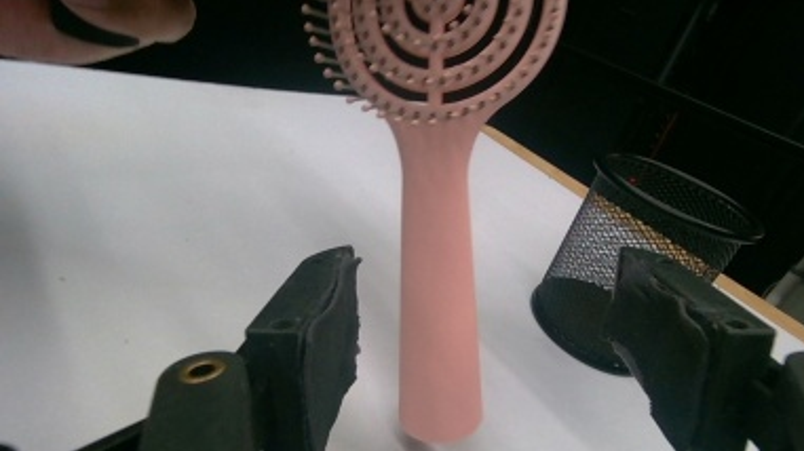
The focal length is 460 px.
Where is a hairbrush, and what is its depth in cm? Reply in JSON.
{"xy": [433, 55], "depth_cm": 12.7}
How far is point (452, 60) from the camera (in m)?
0.130
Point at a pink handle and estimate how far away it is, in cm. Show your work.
Position in the image: (439, 405)
Opposite edges: (435, 128), (444, 442)
Span in the image = sqrt((444 - 435)**2 + (442 - 128)**2) = 314 px
True span ~ 10.4 cm
Depth = focal length * true span / span in the image = 460 * 10.4 / 314 = 15.2 cm
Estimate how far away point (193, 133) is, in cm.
33.1
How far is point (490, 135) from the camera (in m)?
0.610
